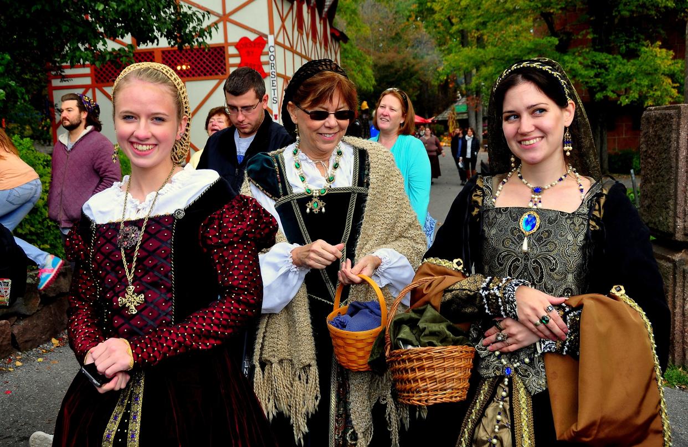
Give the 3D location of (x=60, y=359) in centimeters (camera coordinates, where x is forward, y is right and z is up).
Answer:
(518, -260, -124)

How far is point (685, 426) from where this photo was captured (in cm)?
349

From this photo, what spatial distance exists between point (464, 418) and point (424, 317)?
0.38 m

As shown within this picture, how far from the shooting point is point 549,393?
192cm

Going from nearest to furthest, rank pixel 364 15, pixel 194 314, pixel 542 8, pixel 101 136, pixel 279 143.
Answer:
pixel 194 314 → pixel 279 143 → pixel 101 136 → pixel 542 8 → pixel 364 15

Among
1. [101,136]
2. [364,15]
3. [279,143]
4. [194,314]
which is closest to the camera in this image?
[194,314]

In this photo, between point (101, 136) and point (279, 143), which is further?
point (101, 136)

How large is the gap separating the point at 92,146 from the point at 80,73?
1118 centimetres

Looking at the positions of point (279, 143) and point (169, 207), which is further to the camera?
point (279, 143)

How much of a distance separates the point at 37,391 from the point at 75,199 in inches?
75.7

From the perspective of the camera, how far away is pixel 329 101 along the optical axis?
8.58 ft

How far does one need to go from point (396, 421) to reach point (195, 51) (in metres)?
13.9

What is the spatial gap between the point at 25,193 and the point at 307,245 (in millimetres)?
3175

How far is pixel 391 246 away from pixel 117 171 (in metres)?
3.98

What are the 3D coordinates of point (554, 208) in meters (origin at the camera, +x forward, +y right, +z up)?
(2.13, 0.79, 0.06)

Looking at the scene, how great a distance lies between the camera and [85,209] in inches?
81.2

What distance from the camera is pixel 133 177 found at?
6.79 ft

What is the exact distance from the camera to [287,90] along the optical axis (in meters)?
2.75

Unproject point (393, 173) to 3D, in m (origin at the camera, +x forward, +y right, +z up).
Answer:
(2.84, 0.25, 0.25)

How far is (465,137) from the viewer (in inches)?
733

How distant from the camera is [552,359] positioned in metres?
1.94

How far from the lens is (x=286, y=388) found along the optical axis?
2494 millimetres

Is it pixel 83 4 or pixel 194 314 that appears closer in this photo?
pixel 194 314
